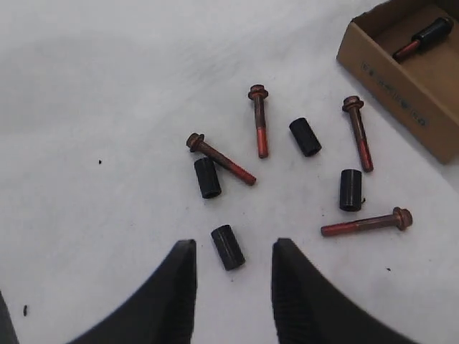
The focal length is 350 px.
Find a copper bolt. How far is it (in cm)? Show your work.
Position in the image: (257, 93)
Edges: (258, 84), (258, 154)
Size in the image = 154 - 84 = 70 px
True size ~ 6.9 cm
Depth = focal length * true size / size in the image = 350 * 6.9 / 70 = 34.5 cm
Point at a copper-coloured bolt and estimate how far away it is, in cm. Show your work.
Position in the image: (196, 143)
Edges: (188, 138), (251, 174)
Size in the image = sqrt((251 - 188)**2 + (174 - 138)**2) = 73 px
True size ~ 6.7 cm
Depth = focal length * true size / size in the image = 350 * 6.7 / 73 = 32.1 cm
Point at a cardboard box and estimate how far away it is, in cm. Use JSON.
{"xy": [418, 89], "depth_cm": 29.6}
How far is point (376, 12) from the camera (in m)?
0.330
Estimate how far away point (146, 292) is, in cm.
7.8
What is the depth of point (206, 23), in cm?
38.6
